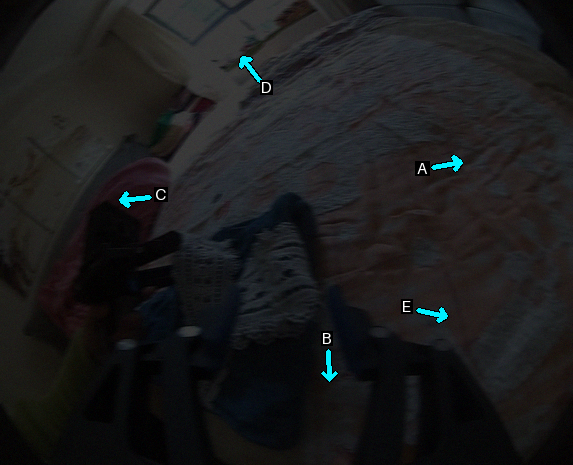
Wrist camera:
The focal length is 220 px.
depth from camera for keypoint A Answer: 13.7 centimeters.
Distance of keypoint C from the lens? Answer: 75.8 centimeters.
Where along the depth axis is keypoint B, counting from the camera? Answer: 12.7 centimeters.
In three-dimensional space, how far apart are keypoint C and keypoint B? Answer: 100.8 centimeters.
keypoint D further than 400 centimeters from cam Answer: No.
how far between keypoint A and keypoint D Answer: 293.7 centimeters.
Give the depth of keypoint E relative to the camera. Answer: 10.1 centimeters.
